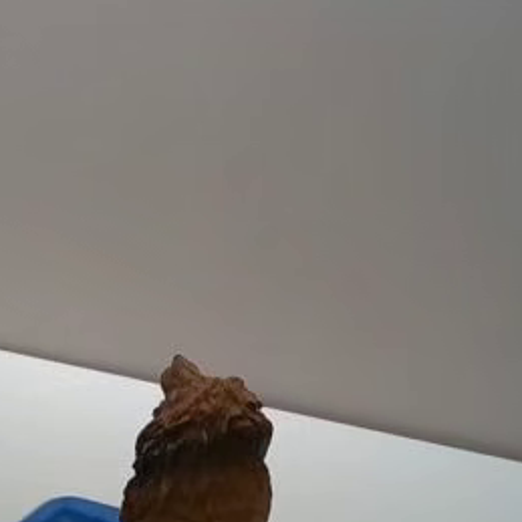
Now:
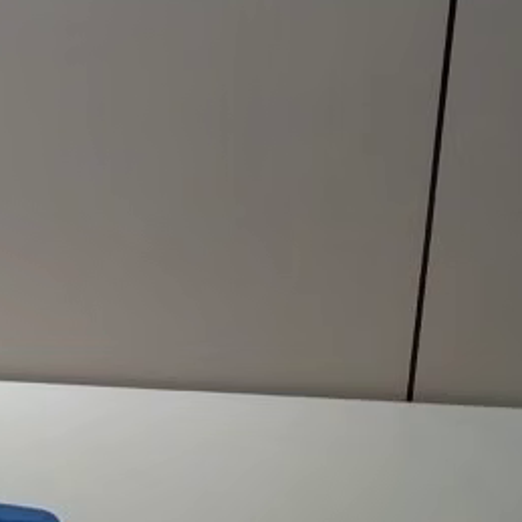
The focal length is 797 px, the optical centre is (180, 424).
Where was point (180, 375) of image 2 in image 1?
[514, 443]
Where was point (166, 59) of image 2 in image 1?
out of view
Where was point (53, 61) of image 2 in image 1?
[442, 90]
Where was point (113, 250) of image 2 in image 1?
[467, 298]
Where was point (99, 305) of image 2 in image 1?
[437, 353]
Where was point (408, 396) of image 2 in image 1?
out of view
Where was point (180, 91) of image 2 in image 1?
out of view
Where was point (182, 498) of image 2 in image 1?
out of view
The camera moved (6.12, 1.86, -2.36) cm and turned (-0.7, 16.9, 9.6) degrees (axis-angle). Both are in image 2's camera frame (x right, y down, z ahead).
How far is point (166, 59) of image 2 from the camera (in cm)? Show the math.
In image 1: out of view, so can't triangulate
Depth ≈ 50.1 cm
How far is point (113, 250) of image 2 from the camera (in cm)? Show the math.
In image 1: (467, 298)
Lens distortion: small
With the camera's turn undone = (467, 298) rotated by (0.7, -16.9, -9.6) degrees = (198, 270)
Shift in x = 198 - 113 = 85 px
Pixels from centre = 198 - 180 = 18 px
Depth = (focal length * move right - pixels from centre * move ahead) / shift = (797 * 6.12 - 18 * (-2.36)) / 85 = (4877.64 - (-42.48)) / 85 = 4920.12 / 85 = 57.9 cm
